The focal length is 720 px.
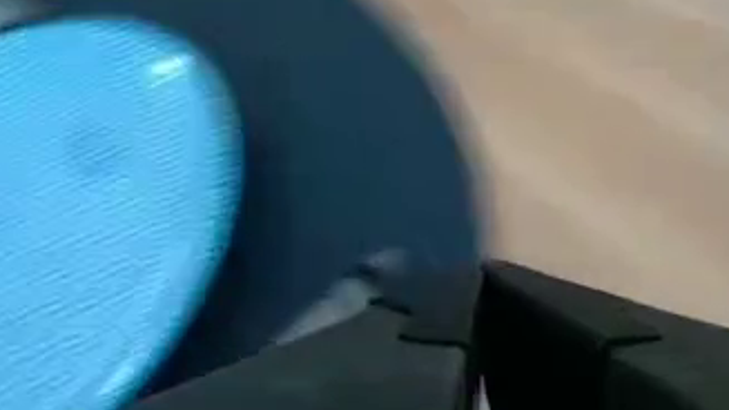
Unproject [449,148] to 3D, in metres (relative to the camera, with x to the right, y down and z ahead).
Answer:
(0.033, -0.022, 0.283)

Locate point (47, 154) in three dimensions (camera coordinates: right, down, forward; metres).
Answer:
(-0.131, -0.021, 0.314)

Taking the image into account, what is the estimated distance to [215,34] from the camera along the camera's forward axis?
351 mm

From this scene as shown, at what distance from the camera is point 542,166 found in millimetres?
274

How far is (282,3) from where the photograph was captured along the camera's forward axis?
1.159 ft

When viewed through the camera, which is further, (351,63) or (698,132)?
(351,63)

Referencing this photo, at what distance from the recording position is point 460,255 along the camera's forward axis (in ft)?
0.838

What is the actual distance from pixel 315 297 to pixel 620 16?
6.92 inches

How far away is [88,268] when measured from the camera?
27.5 centimetres

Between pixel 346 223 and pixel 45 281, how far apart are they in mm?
112

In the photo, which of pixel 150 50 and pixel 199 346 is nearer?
pixel 199 346

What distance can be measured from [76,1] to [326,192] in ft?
0.664

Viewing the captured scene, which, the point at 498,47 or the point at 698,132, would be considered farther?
the point at 498,47

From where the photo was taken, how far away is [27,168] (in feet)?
1.027

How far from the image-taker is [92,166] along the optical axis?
0.304 metres

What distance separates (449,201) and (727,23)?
5.56 inches

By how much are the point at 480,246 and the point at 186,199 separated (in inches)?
4.29

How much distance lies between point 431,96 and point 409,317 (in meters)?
0.234

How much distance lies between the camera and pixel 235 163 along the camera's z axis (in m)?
0.276

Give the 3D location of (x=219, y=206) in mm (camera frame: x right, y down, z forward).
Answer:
(-51, 0, 264)

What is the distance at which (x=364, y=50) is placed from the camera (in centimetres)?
32.4
